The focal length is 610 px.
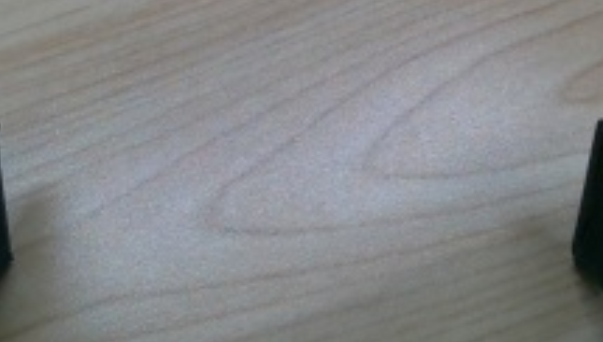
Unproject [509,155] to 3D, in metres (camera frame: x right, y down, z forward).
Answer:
(0.035, -0.003, 0.110)

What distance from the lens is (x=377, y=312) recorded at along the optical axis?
98 millimetres

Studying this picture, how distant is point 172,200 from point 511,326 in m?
0.06

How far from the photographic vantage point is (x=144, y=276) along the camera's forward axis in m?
0.10

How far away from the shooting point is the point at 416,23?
118 millimetres

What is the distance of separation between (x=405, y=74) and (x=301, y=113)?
0.02m

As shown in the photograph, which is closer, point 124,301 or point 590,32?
point 124,301

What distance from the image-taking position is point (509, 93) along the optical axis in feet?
0.37

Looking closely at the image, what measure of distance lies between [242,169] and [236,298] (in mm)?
21

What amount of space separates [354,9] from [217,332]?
0.07 m

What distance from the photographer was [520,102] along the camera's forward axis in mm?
114

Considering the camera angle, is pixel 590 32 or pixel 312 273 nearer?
pixel 312 273

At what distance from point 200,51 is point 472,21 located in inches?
2.08

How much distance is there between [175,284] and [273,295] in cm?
1.5

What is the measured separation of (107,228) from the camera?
3.86 inches

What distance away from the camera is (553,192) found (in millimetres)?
108

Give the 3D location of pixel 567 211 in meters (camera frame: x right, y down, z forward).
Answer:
(0.044, 0.006, 0.107)

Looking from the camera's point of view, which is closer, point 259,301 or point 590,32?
point 259,301

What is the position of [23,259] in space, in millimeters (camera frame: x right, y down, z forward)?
(-44, 14, 95)

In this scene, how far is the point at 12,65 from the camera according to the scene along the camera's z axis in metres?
0.11

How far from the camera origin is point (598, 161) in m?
0.08
